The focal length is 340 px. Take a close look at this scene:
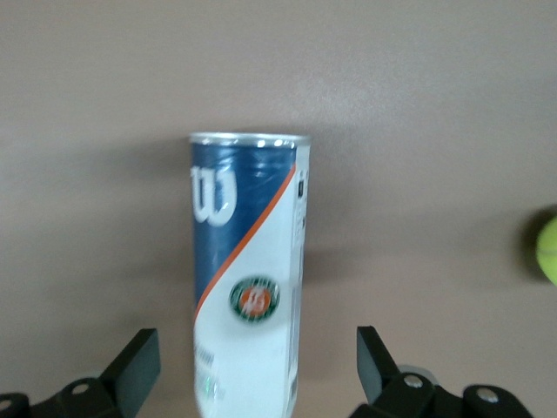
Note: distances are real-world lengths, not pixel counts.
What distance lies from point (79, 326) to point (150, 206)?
0.407ft

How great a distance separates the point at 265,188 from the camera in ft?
0.614

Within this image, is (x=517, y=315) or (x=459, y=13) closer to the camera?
(x=459, y=13)

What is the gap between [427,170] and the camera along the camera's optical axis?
25.2 cm

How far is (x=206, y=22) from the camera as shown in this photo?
8.92 inches

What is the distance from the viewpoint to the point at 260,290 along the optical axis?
20.2cm

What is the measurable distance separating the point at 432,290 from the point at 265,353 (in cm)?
15.0

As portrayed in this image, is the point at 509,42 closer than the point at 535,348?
Yes

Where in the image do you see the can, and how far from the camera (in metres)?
(248,305), 0.203 metres

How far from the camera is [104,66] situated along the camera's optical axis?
232mm

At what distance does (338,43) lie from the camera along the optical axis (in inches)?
9.08

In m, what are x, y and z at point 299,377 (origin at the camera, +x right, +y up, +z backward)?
(0.017, -0.147, -0.295)

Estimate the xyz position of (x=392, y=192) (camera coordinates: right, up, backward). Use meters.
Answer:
(0.085, 0.013, -0.256)

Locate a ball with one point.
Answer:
(547, 251)

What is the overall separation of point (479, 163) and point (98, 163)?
0.284 metres

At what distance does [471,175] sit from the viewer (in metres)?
0.253

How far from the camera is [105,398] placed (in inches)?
3.89

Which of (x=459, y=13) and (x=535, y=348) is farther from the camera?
(x=535, y=348)

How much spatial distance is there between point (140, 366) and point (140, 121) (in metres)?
0.174
